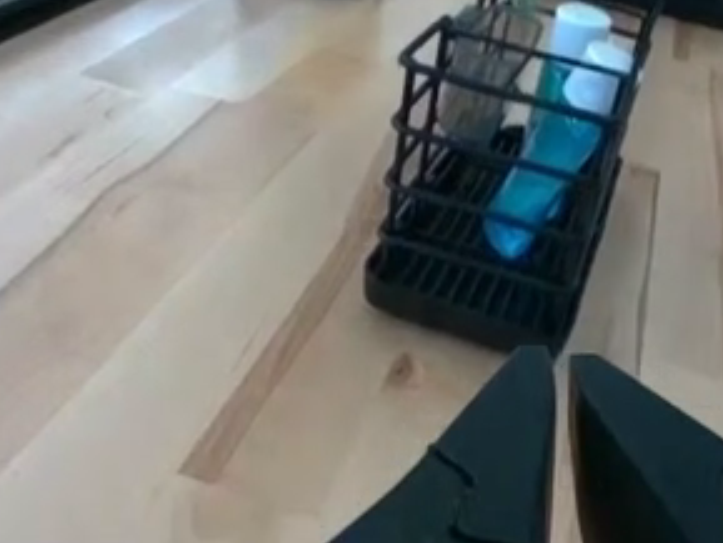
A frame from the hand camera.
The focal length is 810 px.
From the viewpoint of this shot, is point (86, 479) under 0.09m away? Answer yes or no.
no
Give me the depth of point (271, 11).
It's 0.558m away.
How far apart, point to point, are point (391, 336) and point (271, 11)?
roughly 0.345m
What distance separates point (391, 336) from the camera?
The camera is 0.286m from point (391, 336).
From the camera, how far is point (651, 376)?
0.276m, roughly.
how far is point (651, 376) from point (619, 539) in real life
Close to 0.212m.
